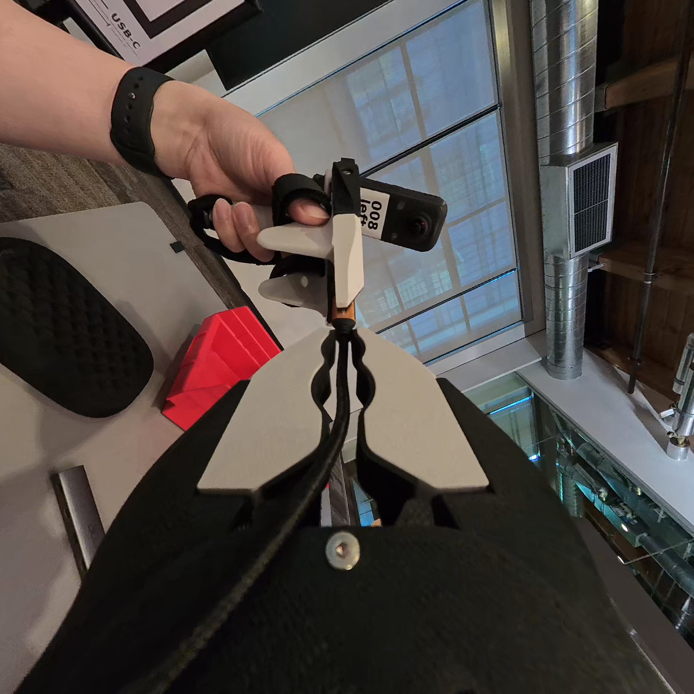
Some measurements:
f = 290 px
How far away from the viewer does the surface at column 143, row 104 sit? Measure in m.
roughly 0.191 metres

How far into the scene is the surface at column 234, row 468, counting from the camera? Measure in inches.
roughly 2.7 inches

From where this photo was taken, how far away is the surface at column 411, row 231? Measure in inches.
roughly 10.0 inches

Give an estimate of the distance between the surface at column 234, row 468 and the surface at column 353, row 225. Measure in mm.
roughly 135 millimetres

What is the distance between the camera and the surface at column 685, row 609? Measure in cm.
roughly 305.3 centimetres

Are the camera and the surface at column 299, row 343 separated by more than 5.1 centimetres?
yes

